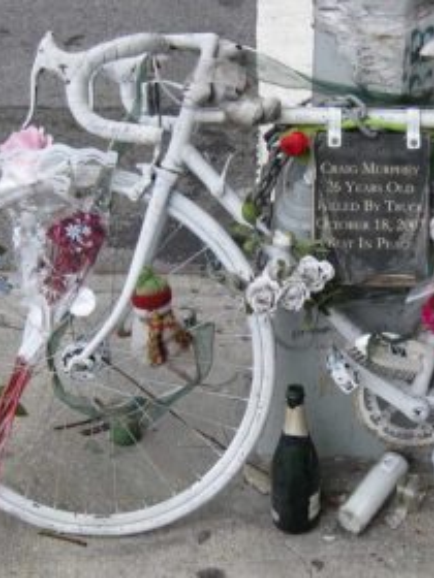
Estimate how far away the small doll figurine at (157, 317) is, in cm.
311.5
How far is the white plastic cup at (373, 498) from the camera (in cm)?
314.5
